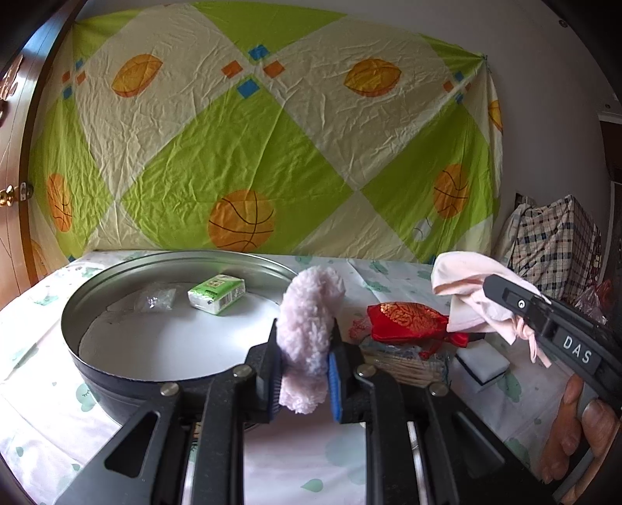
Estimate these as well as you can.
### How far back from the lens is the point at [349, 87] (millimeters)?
approx. 409 mm

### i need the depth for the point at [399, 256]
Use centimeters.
approx. 59.4 cm

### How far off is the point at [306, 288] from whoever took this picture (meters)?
approx. 0.112 m

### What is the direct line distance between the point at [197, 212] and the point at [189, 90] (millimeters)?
approx. 280 mm

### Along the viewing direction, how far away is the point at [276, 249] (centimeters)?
approx. 54.4 cm

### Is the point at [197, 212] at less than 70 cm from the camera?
yes

